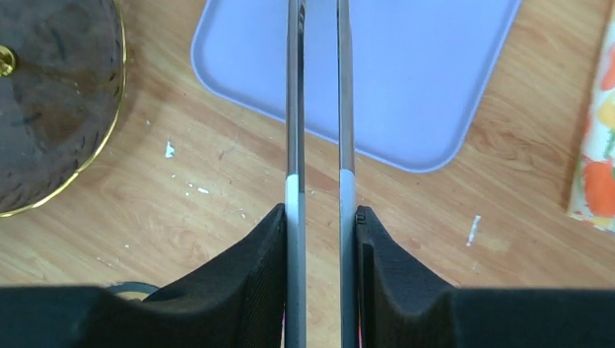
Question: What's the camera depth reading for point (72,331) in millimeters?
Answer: 35

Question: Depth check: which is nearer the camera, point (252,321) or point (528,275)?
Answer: point (252,321)

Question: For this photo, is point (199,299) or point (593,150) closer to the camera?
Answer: point (199,299)

